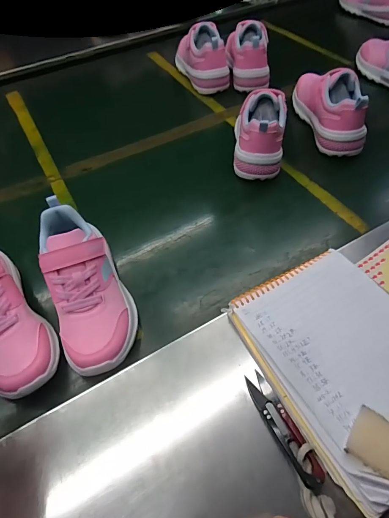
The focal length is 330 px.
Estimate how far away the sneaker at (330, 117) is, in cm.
57.7
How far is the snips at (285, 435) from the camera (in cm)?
29.9
